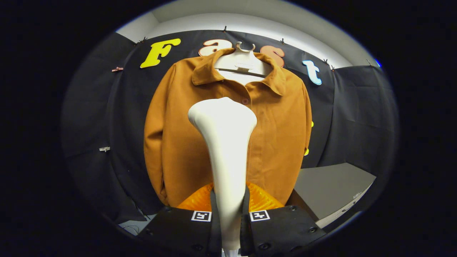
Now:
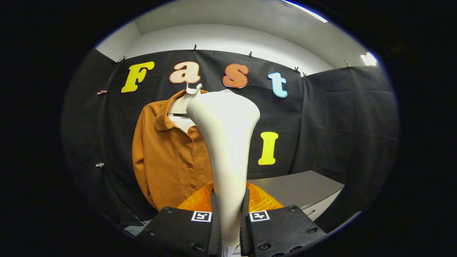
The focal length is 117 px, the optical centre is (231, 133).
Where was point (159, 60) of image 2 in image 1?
[186, 38]
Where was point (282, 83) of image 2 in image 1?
[316, 71]
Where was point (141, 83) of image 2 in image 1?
[165, 58]
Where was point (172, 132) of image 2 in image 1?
[219, 87]
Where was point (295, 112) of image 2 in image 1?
[327, 103]
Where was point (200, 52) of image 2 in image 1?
[231, 33]
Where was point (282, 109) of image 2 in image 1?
[317, 97]
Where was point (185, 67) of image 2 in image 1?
[216, 43]
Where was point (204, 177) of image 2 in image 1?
[260, 160]
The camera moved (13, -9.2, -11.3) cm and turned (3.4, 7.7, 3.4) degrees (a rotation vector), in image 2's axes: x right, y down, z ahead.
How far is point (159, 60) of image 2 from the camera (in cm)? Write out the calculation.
In image 1: (186, 38)
Lens distortion: too large to triangulate
Estimated depth ~ 63.2 cm
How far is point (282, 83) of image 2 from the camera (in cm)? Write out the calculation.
In image 1: (316, 71)
Lens distortion: too large to triangulate
Estimated depth ~ 91.8 cm
